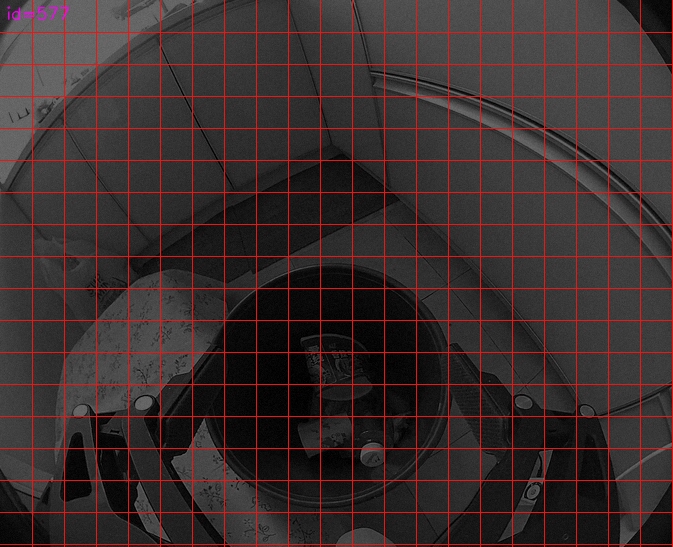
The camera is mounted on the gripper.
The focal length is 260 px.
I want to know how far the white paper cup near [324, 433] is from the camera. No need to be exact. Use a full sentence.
The white paper cup near [324, 433] appears at a camera distance of 341 mm.

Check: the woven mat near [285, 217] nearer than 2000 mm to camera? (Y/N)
Y

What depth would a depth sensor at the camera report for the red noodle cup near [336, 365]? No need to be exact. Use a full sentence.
The red noodle cup near [336, 365] sits 367 mm from the camera.

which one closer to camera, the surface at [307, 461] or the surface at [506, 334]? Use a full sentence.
Between the surface at [506, 334] and the surface at [307, 461], the nearer to the camera turns out to be the surface at [307, 461].

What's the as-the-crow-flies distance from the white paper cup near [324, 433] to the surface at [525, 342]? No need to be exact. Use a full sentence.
Going straight from the white paper cup near [324, 433] to the surface at [525, 342] covers 442 mm.

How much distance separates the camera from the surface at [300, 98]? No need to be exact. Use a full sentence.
The depth of the surface at [300, 98] is 750 mm.

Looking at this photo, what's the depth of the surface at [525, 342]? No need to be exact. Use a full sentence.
The surface at [525, 342] is at a depth of 442 mm.

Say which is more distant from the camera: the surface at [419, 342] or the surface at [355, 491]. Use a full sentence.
Comparing the surface at [355, 491] and the surface at [419, 342], the more distant object is the surface at [419, 342].

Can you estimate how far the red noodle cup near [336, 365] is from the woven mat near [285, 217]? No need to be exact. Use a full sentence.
The Euclidean distance from the woven mat near [285, 217] to the red noodle cup near [336, 365] measures 600 mm.

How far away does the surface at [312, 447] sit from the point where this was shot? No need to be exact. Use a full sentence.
The surface at [312, 447] lies at roughly 321 mm from the camera.

